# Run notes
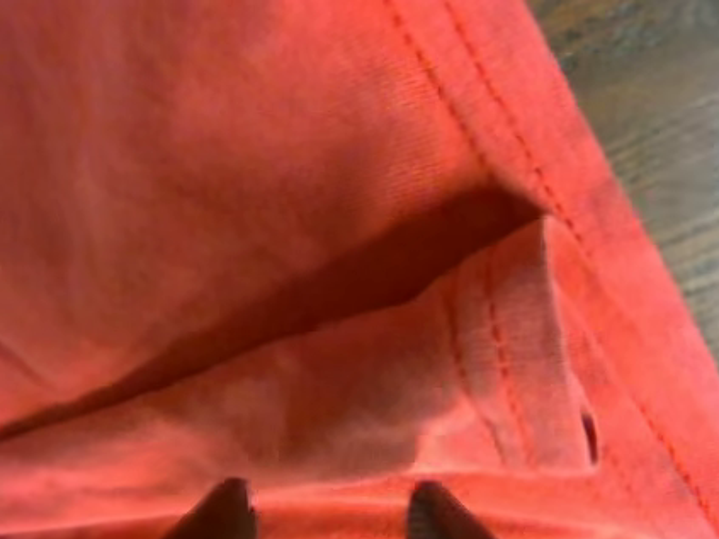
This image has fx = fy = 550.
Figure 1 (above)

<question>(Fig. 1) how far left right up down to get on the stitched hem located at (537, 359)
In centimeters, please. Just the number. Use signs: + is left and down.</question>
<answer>(-3.1, -3.1)</answer>
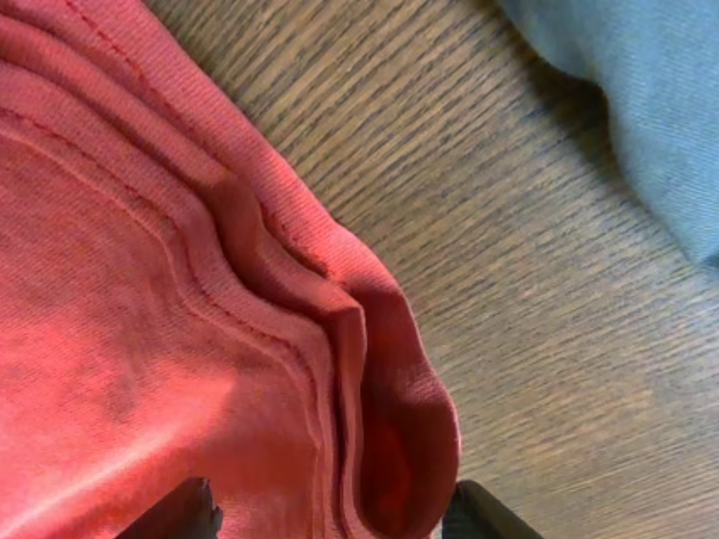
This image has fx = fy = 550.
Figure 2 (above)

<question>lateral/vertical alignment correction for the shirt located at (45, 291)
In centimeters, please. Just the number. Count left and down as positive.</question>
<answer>(6.3, -2.3)</answer>
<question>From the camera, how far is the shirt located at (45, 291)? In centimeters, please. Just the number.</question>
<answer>12.1</answer>
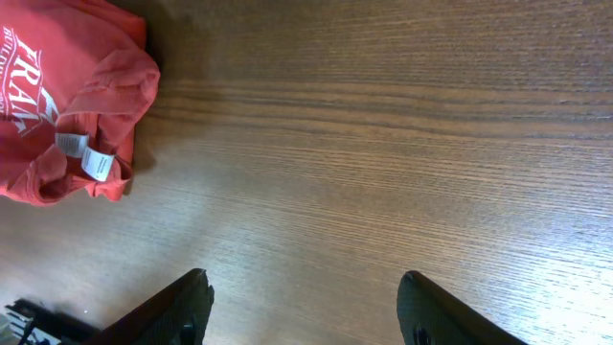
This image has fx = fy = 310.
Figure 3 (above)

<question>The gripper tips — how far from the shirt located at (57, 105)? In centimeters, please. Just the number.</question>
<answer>31.0</answer>
